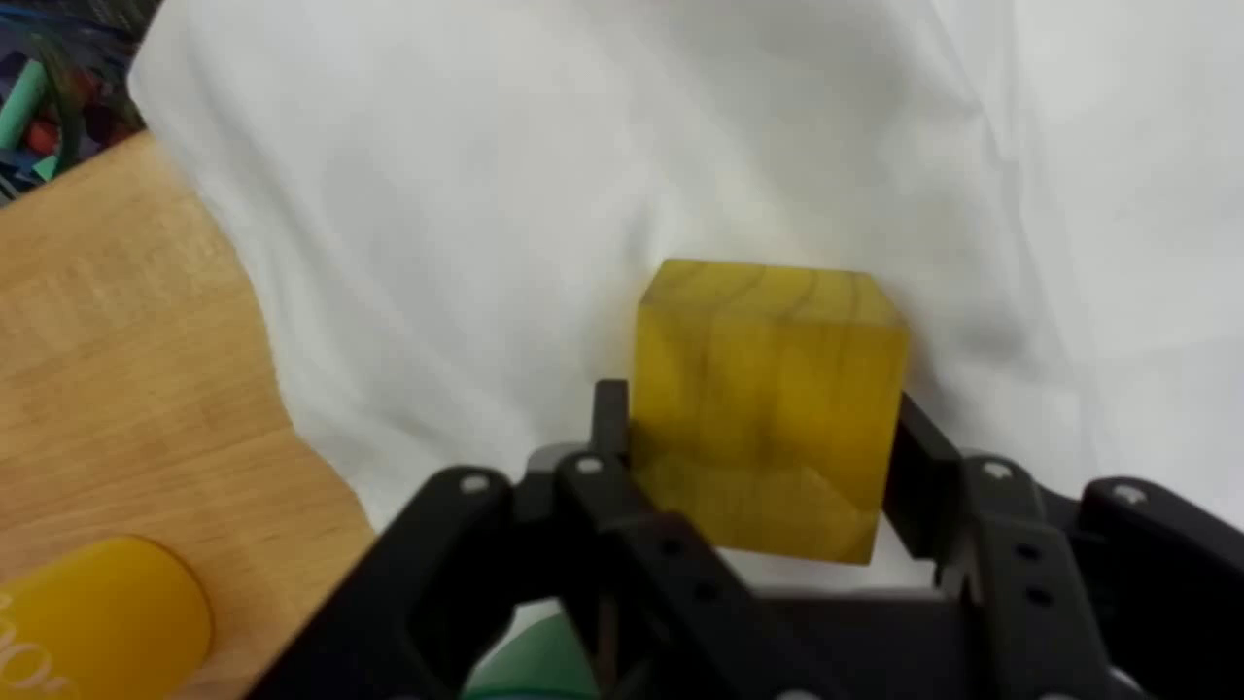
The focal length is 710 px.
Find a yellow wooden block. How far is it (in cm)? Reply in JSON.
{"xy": [771, 343], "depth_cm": 14.1}
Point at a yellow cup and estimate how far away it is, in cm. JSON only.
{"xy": [105, 615], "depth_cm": 22.2}
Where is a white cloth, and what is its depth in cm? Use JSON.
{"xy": [460, 158], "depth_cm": 18.5}
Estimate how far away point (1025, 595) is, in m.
0.09
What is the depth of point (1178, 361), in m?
0.17
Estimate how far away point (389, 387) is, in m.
0.21
